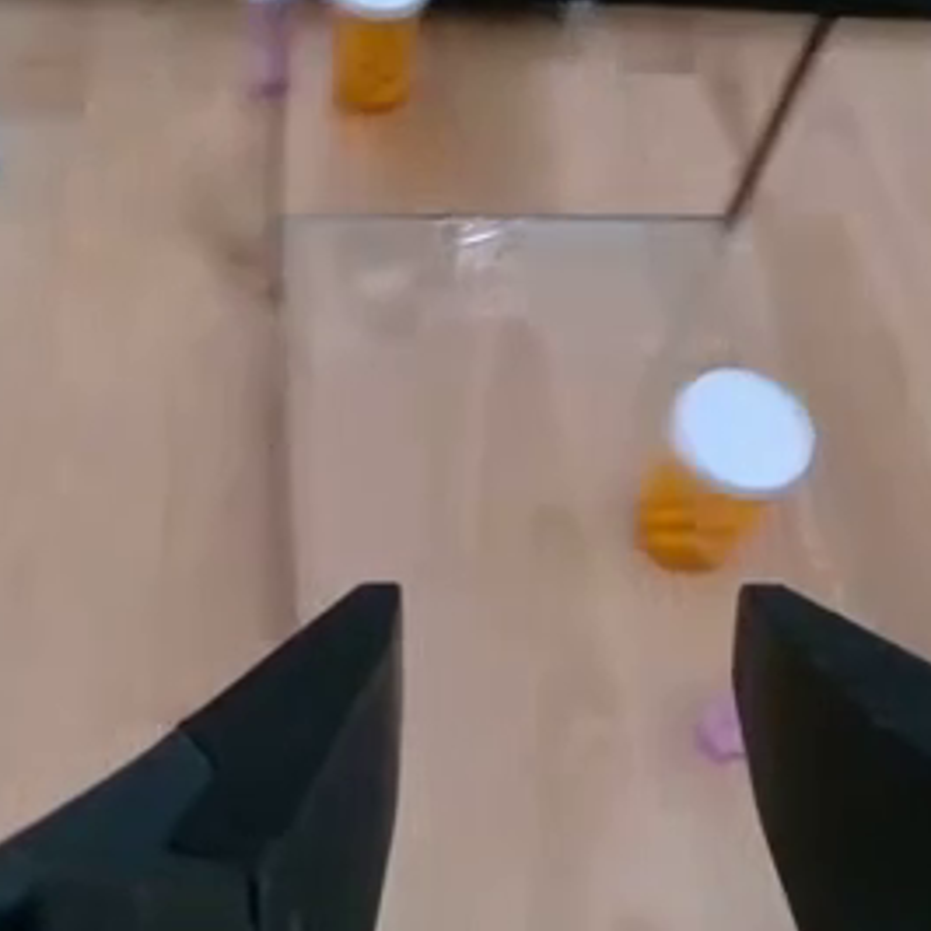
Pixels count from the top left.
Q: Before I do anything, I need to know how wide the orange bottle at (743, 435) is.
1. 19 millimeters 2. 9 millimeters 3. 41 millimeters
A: 3. 41 millimeters
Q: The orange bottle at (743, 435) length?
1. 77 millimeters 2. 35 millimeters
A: 1. 77 millimeters
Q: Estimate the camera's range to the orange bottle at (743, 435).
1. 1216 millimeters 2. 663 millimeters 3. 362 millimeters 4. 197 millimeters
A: 3. 362 millimeters
